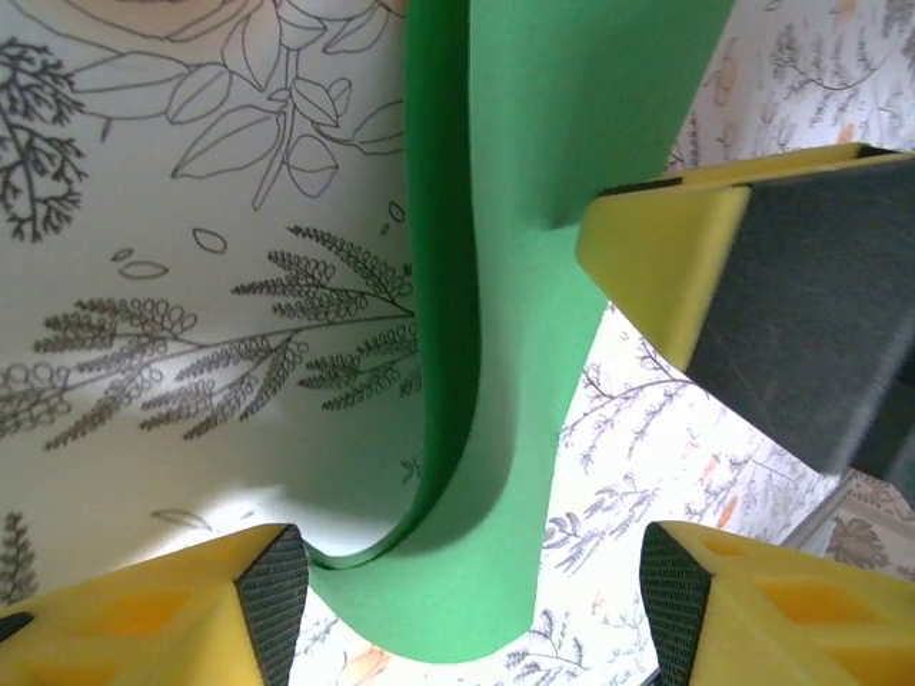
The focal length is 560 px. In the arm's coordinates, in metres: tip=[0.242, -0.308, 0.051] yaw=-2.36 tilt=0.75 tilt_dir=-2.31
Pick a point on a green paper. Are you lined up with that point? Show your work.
Green paper: pixel (582, 86)
Spot straight below the gripper: (354, 455)
Offset right in the image ≈ 0.062 m
Offset up in the image ≈ 0.071 m
Image right, in the arm's axes = (cos(yaw), sin(yaw)) = (cos(-2.36), sin(-2.36)) = (-0.710, -0.704)
Image up, in the arm's axes = (-sin(yaw), cos(yaw)) = (0.704, -0.710)
Move = offset right × image right + offset up × image up = 0.062 × (-0.710, -0.704) + 0.071 × (0.704, -0.710) = (0.006, -0.094) m
Target = tip + move = (0.242, -0.308) + (0.006, -0.094) = (0.248, -0.402) m
Length of the move = √(0.006² + (-0.094)²) = 0.094 m
Lined up (within 0.02 m)? 0.094 ≥ 0.02, so no
